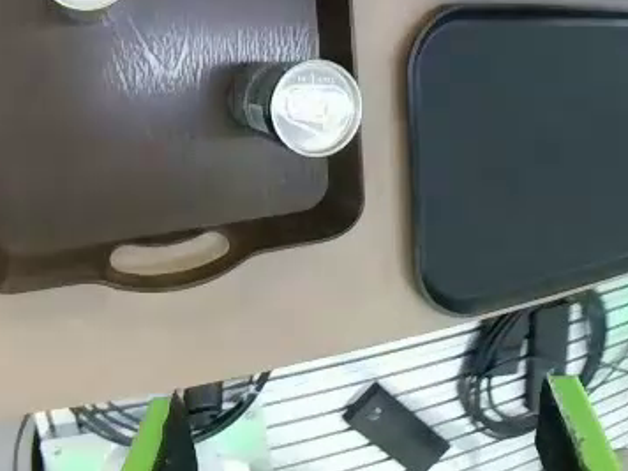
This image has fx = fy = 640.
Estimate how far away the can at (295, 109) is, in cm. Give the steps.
Real size: about 4.7 cm
Edges: (295, 64), (295, 152)
Size in the image = 152 - 64 = 88 px
Depth = focal length * real size / size in the image = 640 * 4.7 / 88 = 34.2 cm
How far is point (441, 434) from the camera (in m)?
0.78
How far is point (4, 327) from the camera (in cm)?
41.8
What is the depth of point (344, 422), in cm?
72.5
